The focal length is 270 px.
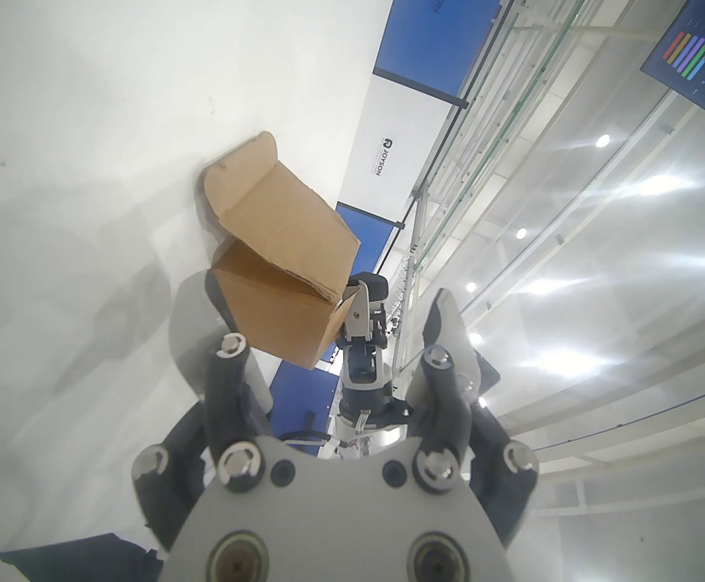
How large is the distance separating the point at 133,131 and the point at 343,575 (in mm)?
125

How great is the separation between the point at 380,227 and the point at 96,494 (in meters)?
3.578

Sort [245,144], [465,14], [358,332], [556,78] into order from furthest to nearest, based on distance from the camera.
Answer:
[556,78], [465,14], [358,332], [245,144]

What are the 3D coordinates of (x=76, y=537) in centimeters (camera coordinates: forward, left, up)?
(11.2, 13.2, -12.2)

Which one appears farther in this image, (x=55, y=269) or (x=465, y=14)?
(x=465, y=14)

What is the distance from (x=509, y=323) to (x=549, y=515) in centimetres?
346.6

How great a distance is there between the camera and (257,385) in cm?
8.8

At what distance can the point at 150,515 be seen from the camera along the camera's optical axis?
0.062m

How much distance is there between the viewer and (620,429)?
354.6 centimetres

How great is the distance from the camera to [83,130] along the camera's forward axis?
63 mm

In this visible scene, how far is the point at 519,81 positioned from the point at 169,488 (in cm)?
604.5

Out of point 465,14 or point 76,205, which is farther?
point 465,14

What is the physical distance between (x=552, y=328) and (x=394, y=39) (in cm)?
468.7

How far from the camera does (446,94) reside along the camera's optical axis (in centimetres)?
228.2

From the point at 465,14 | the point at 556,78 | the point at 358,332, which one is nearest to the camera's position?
the point at 358,332

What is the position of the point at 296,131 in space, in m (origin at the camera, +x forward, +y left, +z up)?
(0.210, 0.038, 0.128)

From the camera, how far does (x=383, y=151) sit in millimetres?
2855

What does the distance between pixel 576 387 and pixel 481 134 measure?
4699 millimetres

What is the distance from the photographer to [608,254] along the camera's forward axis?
3.556 metres

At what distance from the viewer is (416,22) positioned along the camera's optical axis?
6.720 feet

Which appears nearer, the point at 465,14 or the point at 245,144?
the point at 245,144

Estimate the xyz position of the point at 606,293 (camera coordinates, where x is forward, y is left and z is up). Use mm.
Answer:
(3608, -3825, -39)

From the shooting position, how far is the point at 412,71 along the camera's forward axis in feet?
7.443
